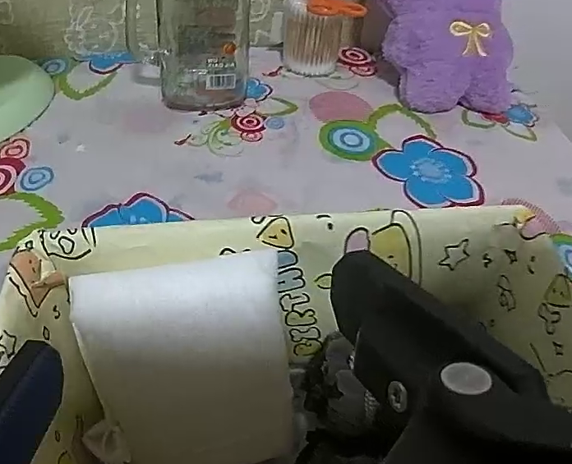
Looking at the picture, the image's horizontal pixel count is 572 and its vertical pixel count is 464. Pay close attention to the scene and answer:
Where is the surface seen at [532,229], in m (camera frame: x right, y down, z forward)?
(0.096, 0.000, 0.180)

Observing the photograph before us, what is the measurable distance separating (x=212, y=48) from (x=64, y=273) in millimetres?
263

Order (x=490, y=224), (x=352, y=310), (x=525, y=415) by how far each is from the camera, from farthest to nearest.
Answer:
(x=490, y=224)
(x=352, y=310)
(x=525, y=415)

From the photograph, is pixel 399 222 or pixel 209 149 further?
pixel 209 149

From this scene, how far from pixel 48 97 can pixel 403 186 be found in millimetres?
312

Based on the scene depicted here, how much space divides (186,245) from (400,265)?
0.260 feet

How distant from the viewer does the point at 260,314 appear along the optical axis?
0.157m

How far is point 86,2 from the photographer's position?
449 millimetres

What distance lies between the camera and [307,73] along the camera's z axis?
1.539 ft

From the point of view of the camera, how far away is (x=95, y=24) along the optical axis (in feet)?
1.535

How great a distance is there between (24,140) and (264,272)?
301 millimetres

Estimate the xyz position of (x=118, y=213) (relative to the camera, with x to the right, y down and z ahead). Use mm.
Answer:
(-106, -11, 310)

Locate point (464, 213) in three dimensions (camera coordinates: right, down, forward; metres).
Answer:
(0.067, -0.007, 0.182)

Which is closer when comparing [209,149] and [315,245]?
[315,245]

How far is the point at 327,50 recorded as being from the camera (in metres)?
0.456

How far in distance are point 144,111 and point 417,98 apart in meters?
0.237

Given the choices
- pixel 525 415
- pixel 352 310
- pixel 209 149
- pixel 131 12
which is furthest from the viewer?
pixel 131 12

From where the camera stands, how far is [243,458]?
18.0cm

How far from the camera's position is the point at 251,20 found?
0.501 m

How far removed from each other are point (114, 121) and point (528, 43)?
0.511 meters

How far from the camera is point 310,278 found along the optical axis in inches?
7.25

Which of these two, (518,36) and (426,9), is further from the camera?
(518,36)

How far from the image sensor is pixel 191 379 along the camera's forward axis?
0.158 meters
